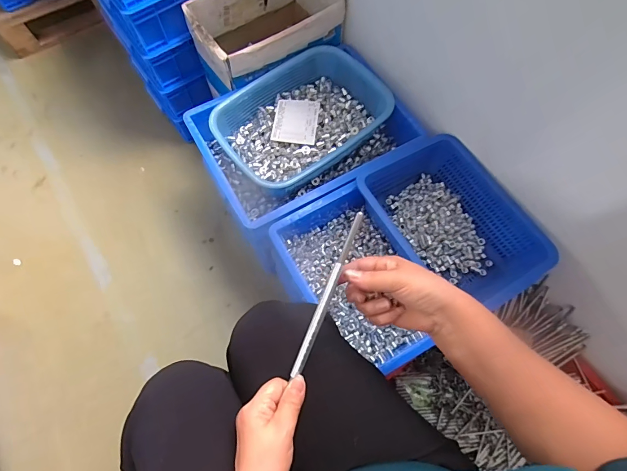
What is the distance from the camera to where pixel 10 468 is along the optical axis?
2.433 feet

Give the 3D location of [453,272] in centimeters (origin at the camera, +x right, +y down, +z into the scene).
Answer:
(26.2, 6.9, 68.1)

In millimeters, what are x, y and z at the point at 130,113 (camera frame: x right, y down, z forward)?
(-597, -397, 1117)

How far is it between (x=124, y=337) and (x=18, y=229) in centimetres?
46.2

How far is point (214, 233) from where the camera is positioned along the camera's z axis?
95.7cm

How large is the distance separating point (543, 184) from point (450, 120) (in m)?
0.216

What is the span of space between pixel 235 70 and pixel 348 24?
29.1cm

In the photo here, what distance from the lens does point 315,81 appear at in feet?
2.665

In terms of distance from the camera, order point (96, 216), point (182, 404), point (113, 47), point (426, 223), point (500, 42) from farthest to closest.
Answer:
point (113, 47) → point (96, 216) → point (426, 223) → point (500, 42) → point (182, 404)

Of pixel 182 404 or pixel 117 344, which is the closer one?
pixel 182 404

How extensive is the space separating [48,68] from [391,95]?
47.40 inches

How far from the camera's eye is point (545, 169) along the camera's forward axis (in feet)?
2.034

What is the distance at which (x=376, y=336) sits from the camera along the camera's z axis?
2.062ft

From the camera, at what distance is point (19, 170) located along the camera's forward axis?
1001 millimetres

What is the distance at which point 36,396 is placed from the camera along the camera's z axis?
797mm

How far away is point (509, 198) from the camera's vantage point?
65.1 cm

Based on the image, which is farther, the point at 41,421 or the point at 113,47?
the point at 113,47

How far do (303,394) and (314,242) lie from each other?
352mm

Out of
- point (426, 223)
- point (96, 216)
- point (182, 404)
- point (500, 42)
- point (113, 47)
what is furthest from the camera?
point (113, 47)

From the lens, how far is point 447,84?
2.309 feet

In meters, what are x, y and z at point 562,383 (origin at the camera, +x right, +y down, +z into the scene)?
(0.236, 0.141, 0.350)

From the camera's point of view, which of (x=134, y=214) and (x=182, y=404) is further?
(x=134, y=214)

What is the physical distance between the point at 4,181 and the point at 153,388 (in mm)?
969
